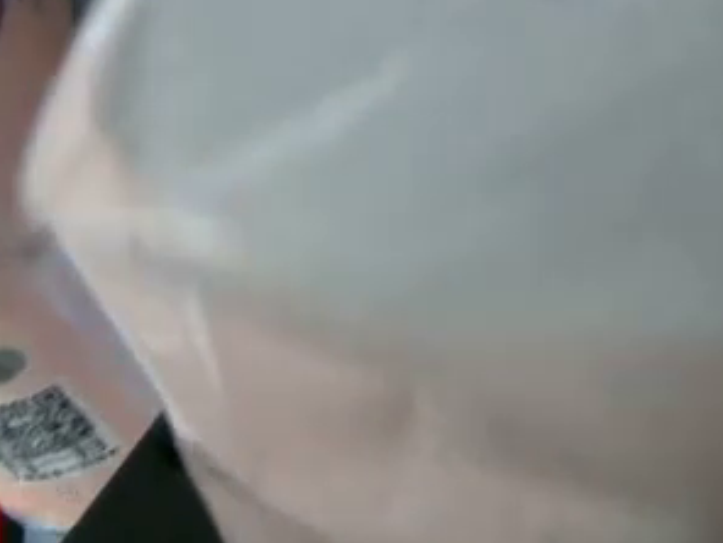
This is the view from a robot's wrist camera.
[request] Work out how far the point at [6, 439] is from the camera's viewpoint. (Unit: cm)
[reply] 20.9 cm
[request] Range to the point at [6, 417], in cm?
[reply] 20.3 cm
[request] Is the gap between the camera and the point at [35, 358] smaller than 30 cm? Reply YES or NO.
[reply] YES
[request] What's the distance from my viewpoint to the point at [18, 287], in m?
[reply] 0.179 m
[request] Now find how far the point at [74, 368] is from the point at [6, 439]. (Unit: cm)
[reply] 2.6 cm
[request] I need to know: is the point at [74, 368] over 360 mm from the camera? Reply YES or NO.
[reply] NO
